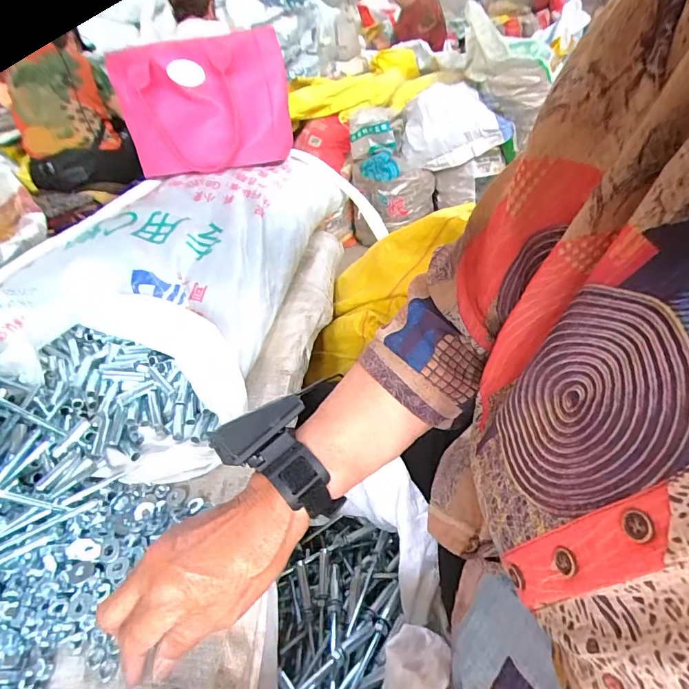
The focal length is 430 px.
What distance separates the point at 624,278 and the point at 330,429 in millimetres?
210

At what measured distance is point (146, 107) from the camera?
2.138 ft

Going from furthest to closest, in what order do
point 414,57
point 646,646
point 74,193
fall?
1. point 414,57
2. point 74,193
3. point 646,646

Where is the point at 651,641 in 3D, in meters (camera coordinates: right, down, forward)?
(0.125, 0.121, 0.174)

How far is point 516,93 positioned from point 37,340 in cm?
160.7

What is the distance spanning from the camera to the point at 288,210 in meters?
0.677

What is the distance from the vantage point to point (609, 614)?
193 millimetres

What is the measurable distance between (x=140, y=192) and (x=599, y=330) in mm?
731

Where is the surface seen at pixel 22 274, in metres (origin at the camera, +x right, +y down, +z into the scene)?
(-0.439, -0.095, 0.584)

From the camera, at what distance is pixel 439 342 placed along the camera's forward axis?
33.4cm

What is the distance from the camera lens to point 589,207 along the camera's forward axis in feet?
0.657

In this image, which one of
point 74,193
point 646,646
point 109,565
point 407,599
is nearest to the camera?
point 646,646

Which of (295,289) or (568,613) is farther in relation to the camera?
(295,289)

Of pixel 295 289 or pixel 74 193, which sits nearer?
pixel 295 289

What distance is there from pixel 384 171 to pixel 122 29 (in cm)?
146.6

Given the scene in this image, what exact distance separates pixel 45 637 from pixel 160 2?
88.04 inches

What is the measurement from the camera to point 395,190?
5.285 feet

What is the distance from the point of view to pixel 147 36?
200.4 centimetres

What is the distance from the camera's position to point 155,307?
1.603 feet

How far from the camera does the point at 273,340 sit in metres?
0.593

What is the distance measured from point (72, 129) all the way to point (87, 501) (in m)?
1.840

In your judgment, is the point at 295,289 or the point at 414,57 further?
the point at 414,57

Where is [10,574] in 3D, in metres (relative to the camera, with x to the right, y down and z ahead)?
(-0.270, 0.186, 0.346)
